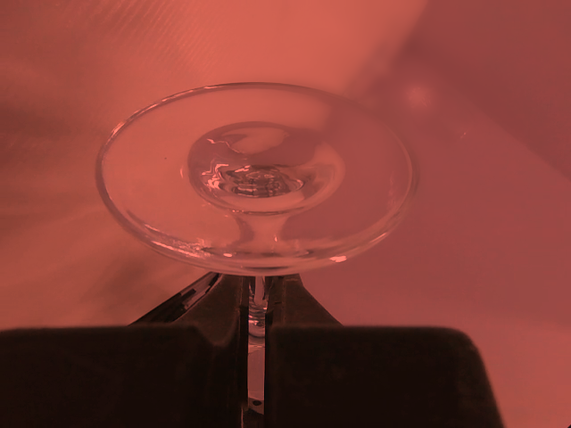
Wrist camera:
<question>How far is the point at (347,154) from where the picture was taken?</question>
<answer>15.0 centimetres</answer>
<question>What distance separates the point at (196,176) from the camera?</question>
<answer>13.6 centimetres</answer>
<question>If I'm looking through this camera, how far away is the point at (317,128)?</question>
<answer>15.8 centimetres</answer>
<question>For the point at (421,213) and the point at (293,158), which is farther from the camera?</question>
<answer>the point at (421,213)</answer>
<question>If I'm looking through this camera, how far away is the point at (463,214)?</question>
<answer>88.5 centimetres</answer>
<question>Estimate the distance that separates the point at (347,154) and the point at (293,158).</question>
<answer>2.3 centimetres</answer>
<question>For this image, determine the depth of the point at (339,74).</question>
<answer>43.8 centimetres</answer>
